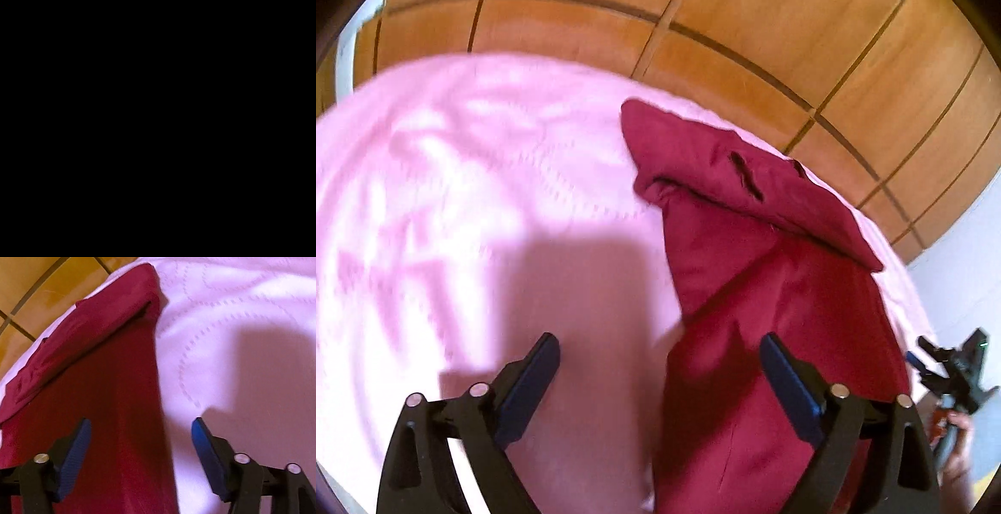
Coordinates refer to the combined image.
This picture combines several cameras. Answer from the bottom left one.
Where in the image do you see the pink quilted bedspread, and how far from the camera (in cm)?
(266, 296), 15.0 cm

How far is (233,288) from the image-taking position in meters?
0.177

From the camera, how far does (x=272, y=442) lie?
10.3 cm

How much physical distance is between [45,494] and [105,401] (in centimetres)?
14.2

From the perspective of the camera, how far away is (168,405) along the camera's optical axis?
15.8 centimetres

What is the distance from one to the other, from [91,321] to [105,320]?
0.035 meters

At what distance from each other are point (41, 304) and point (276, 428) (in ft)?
2.213

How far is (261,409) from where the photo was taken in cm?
11.7

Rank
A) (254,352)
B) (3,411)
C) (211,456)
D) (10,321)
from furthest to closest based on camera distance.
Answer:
(10,321)
(3,411)
(254,352)
(211,456)

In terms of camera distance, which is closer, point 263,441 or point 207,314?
point 263,441

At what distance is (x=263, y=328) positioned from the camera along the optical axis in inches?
5.48

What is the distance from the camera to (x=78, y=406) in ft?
0.696

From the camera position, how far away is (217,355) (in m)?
0.153

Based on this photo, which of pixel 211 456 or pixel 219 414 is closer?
pixel 211 456

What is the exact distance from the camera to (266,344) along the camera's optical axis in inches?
5.25

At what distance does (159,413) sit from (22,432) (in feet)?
0.870

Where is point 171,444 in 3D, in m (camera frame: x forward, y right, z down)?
(0.142, 0.011, 0.045)

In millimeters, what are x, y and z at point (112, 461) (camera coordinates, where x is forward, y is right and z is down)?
(151, -38, 65)
